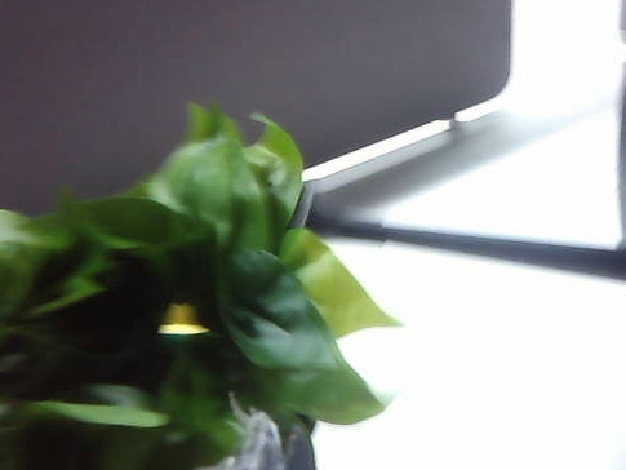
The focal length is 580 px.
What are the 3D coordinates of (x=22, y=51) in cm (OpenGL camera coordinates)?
(-26.7, 17.0, -54.9)

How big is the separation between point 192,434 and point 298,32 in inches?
20.57

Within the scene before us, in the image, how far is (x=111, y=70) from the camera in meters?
0.580

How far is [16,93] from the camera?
56.2 cm

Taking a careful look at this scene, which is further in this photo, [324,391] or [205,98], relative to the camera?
[205,98]

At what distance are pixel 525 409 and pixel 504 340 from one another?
69 mm

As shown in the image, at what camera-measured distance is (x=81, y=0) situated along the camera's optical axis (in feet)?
1.791

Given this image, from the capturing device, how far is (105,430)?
0.186 m

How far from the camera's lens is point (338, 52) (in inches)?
25.99

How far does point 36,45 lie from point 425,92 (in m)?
0.438

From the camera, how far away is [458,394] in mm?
459

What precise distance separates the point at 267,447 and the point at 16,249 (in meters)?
0.191

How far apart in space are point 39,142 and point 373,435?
0.421 metres

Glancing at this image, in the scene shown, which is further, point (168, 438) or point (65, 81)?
point (65, 81)

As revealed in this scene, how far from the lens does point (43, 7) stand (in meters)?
0.538

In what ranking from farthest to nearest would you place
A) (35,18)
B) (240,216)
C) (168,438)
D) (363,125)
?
1. (363,125)
2. (35,18)
3. (240,216)
4. (168,438)

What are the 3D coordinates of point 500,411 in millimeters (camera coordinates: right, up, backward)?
(140, -132, -440)

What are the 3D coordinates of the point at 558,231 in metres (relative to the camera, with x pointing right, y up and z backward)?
(0.251, 0.003, -0.591)

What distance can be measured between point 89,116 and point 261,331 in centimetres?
45.7

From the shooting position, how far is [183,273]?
230 millimetres

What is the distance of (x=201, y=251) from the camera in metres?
0.226

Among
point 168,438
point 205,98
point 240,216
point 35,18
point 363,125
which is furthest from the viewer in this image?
point 363,125
